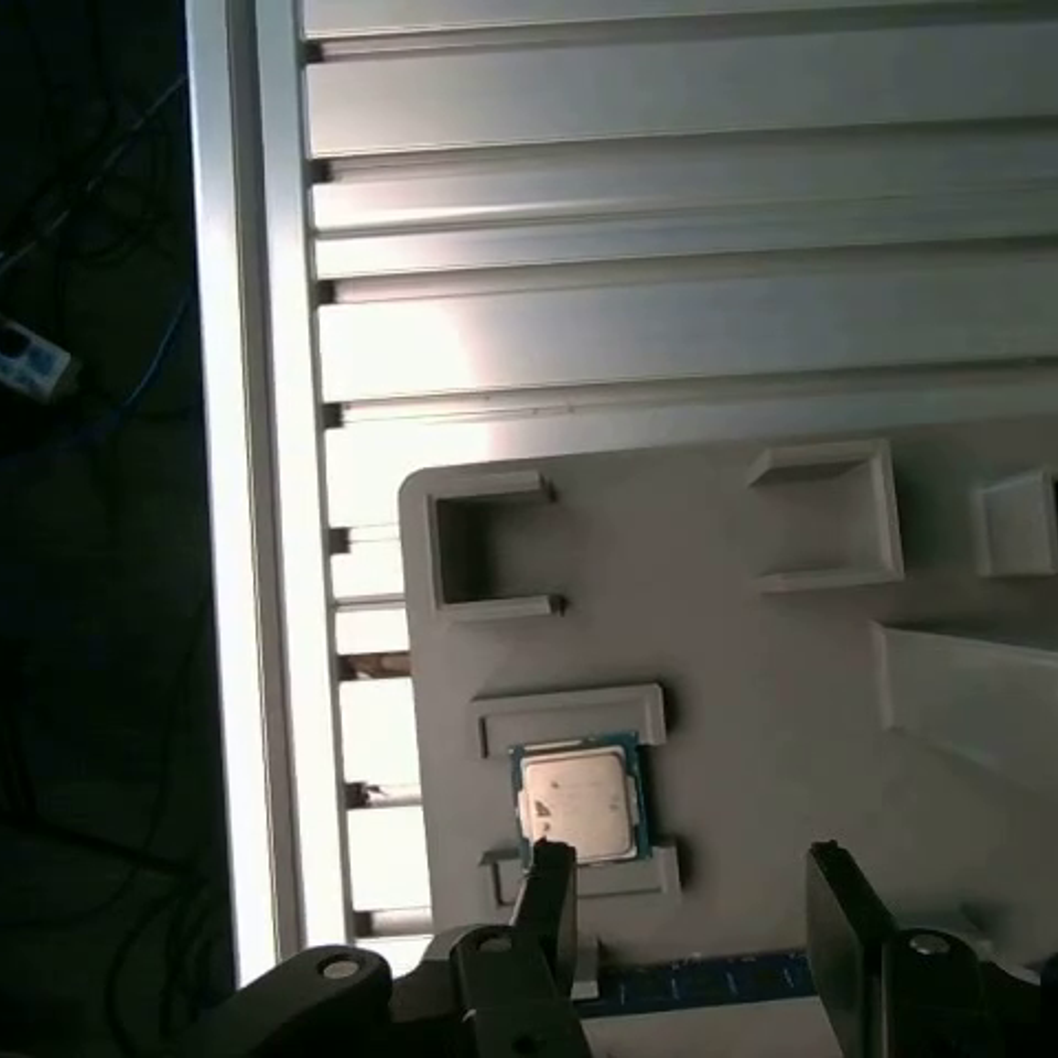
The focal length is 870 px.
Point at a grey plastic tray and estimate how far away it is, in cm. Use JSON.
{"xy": [706, 585], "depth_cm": 26.8}
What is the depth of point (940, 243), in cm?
28.1
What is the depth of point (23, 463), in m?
1.085
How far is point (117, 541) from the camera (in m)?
1.085
